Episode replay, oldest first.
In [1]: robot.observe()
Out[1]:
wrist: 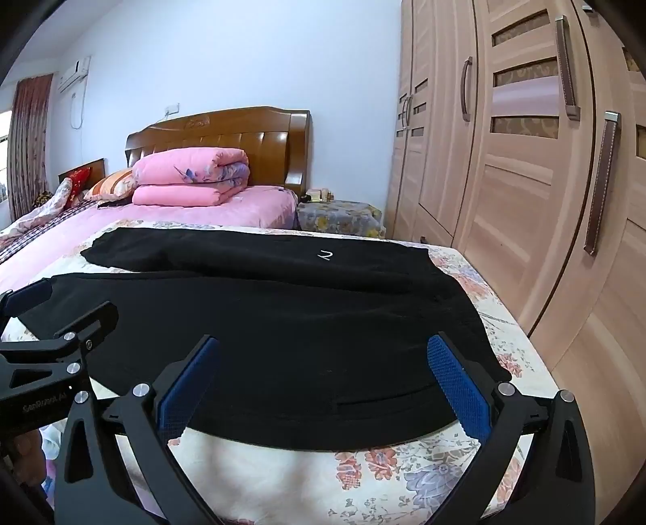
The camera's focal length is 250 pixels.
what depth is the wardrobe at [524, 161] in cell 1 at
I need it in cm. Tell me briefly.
About 31.9 cm from the camera.

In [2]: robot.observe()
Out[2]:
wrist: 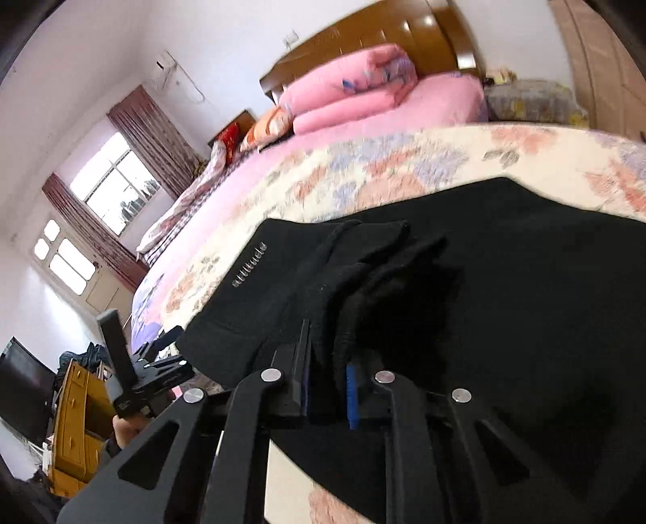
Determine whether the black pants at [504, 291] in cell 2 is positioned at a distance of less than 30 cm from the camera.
Yes

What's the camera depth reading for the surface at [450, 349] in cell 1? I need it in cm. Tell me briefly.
Somewhere near 9.2 cm.

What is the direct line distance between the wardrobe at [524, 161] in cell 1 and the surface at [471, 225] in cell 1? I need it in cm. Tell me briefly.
Somewhere around 24.4 cm.

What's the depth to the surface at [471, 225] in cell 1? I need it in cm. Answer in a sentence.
The camera is 54.4 cm from the surface at [471, 225] in cell 1.

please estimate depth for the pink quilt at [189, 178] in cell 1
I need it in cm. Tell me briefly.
Maybe 111.2 cm.

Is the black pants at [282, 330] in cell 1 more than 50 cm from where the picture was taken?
No

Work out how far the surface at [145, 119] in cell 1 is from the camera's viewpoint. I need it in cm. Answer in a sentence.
It's roughly 154.3 cm from the lens.

